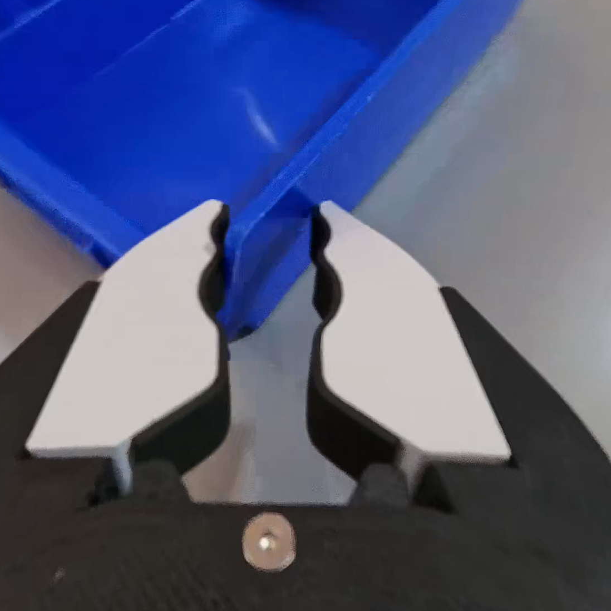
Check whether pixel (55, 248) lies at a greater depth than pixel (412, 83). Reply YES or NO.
YES
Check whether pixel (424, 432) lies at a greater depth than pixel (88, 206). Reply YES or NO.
NO
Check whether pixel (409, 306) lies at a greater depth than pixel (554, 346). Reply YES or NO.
NO
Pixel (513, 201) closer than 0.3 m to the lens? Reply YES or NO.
YES
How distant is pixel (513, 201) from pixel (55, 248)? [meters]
0.223
